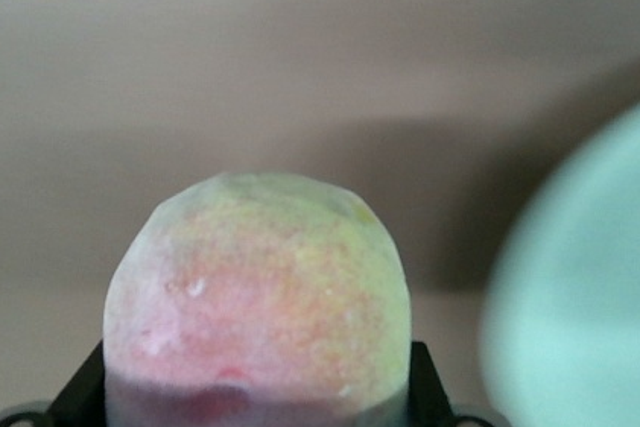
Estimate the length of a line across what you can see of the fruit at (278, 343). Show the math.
True size ≈ 6.8 cm
Edges: (104, 343), (409, 343)
Size in the image = 409 - 104 = 305 px
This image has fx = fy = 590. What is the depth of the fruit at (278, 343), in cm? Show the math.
Distance = focal length * true size / size in the image = 590 * 6.8 / 305 = 13.2 cm
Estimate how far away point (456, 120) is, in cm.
24.1
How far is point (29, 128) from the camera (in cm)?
26.0
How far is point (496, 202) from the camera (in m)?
0.250
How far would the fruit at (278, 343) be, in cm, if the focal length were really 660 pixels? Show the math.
Distance = focal length * true size / size in the image = 660 * 6.8 / 305 = 14.7 cm
